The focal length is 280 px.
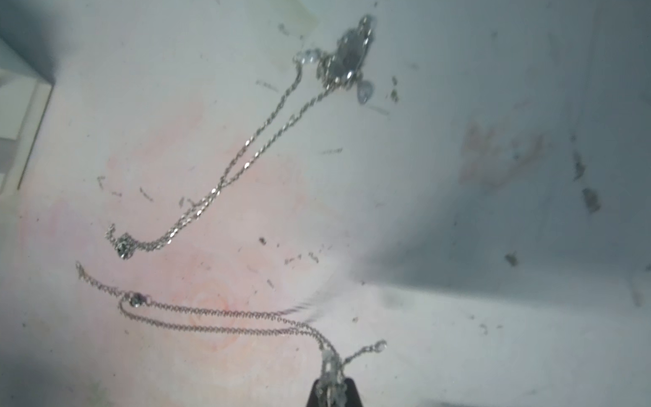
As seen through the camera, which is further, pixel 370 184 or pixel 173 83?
pixel 173 83

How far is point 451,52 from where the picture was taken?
11.7 cm

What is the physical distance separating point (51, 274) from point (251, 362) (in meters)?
0.144

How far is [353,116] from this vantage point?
0.127 metres

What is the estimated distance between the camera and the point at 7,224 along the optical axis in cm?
18.5

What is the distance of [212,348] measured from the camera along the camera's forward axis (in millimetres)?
153

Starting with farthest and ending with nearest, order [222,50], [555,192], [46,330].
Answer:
[46,330]
[222,50]
[555,192]

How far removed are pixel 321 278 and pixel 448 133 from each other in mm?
82

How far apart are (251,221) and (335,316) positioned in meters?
0.061

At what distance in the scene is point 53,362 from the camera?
0.184m

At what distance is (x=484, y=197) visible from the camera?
0.116 meters

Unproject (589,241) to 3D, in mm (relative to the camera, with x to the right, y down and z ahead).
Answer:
(101, 14, 107)

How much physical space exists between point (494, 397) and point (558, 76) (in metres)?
0.124

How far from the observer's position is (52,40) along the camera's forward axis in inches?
6.51

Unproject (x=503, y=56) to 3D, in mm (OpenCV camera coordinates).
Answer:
(68, -52, 112)

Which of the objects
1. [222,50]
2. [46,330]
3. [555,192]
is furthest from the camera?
[46,330]

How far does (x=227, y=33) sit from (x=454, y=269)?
0.144m

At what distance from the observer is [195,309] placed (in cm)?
15.4

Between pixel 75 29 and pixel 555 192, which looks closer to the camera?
pixel 555 192

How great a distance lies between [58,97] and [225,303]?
14.5cm

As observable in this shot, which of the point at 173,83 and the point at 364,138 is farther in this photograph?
the point at 173,83

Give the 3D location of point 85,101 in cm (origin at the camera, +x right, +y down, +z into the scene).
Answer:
(-13.3, -5.2, 16.2)

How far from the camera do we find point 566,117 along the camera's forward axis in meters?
0.108
